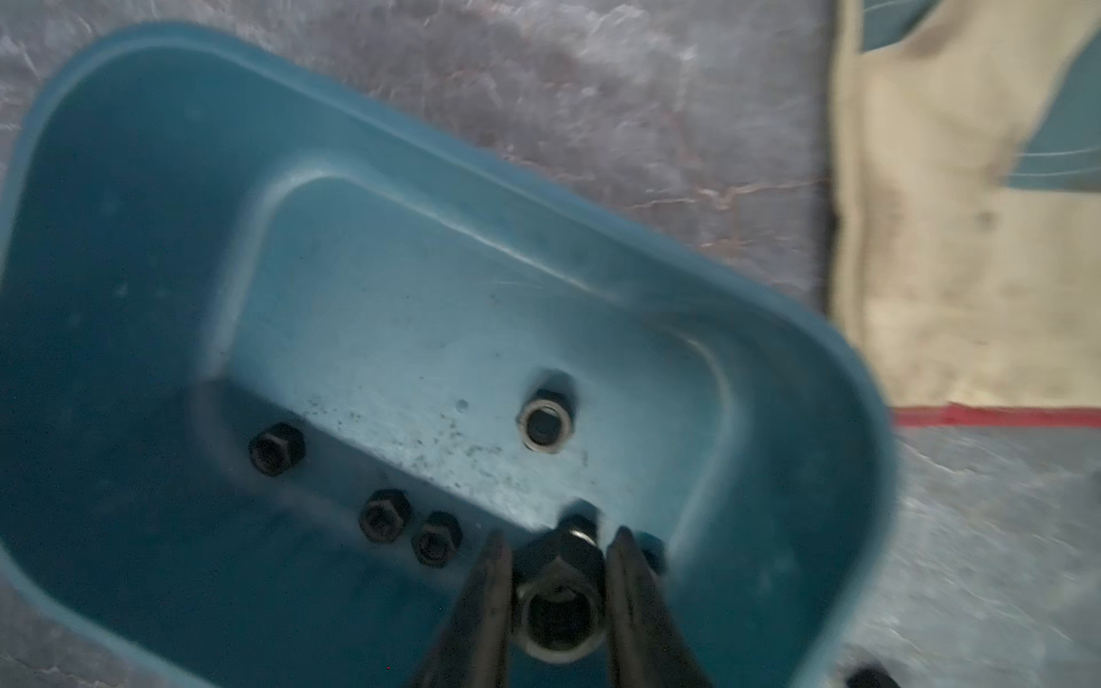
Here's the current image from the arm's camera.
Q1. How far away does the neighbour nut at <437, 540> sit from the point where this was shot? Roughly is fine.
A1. 0.16 meters.

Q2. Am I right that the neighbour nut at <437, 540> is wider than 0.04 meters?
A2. No.

